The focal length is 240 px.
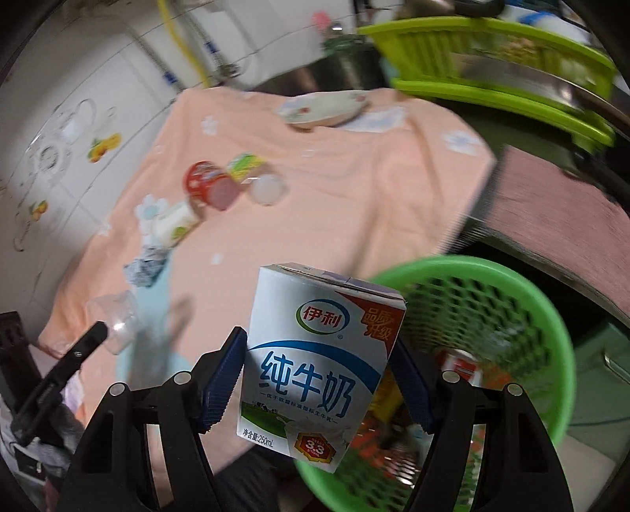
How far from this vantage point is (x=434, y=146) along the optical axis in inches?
9.42

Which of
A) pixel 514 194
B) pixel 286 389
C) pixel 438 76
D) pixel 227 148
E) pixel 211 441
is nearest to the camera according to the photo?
pixel 286 389

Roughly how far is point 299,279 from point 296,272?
0.033 feet

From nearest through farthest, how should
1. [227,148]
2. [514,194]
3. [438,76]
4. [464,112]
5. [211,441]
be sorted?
[514,194] → [211,441] → [438,76] → [464,112] → [227,148]

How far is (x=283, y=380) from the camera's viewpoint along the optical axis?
0.321ft

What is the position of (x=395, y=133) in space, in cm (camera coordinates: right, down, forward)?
(10.9, -18.1, 27.7)

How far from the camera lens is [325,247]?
251 mm

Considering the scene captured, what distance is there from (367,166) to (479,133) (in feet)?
0.65

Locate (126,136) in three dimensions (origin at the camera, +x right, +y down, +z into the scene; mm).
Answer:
(-465, -327, 395)

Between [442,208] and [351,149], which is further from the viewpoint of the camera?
[351,149]

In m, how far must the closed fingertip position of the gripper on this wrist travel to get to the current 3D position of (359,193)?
0.18

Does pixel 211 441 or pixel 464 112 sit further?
pixel 464 112

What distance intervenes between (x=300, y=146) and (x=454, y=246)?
1.018 ft

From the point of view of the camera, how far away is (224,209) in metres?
0.39

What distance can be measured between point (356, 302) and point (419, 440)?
0.773ft

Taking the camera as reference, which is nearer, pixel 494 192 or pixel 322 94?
pixel 494 192

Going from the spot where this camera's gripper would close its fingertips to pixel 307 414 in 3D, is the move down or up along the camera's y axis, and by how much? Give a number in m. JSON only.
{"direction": "down", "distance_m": 0.030}

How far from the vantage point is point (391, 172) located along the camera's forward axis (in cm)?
26.2

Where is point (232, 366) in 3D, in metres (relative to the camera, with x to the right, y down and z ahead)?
(-0.034, 0.041, 0.091)

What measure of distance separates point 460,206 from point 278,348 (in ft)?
0.72

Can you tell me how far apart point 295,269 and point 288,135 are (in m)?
0.42

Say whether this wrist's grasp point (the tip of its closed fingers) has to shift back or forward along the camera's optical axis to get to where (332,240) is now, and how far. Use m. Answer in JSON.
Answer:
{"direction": "forward", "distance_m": 0.122}

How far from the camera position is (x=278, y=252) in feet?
0.91

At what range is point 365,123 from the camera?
0.37 metres

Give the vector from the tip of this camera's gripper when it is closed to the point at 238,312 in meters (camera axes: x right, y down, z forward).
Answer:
(-0.084, 0.012, 0.124)

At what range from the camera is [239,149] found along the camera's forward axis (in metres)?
0.44

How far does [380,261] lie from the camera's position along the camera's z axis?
0.898 ft
